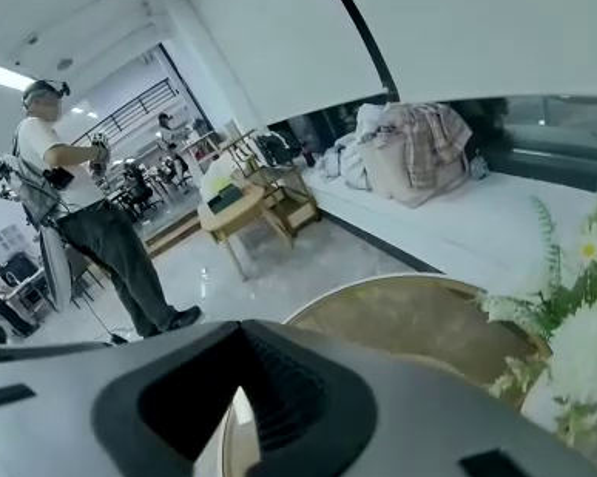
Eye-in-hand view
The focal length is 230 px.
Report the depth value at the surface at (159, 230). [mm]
3122 millimeters
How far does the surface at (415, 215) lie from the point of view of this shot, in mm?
852 millimeters
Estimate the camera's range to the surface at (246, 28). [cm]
121.2 centimeters
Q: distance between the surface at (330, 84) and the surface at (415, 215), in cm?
75.6 centimeters
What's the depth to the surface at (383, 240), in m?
1.238 meters
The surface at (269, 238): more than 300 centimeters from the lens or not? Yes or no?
no
